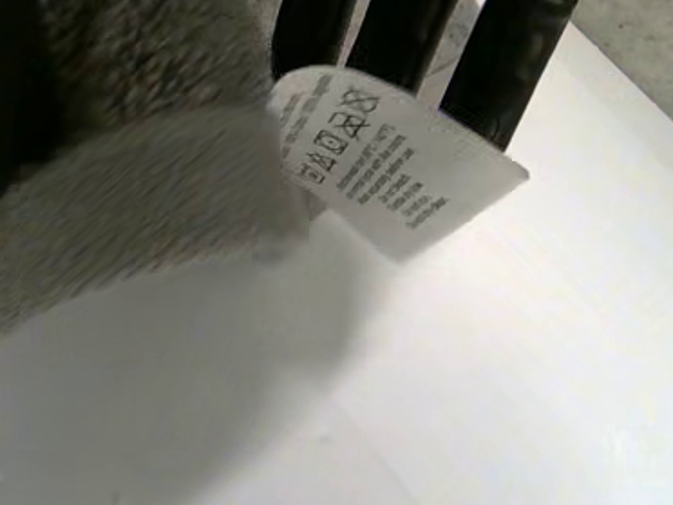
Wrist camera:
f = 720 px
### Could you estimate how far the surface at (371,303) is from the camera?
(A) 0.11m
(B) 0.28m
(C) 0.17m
(C)

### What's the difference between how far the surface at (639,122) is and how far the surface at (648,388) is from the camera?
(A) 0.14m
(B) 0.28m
(B)

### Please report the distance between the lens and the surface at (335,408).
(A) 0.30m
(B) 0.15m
(B)

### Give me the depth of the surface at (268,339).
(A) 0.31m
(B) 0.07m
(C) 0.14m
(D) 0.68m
(C)

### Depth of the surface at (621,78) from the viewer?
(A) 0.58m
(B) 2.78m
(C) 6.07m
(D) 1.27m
(A)

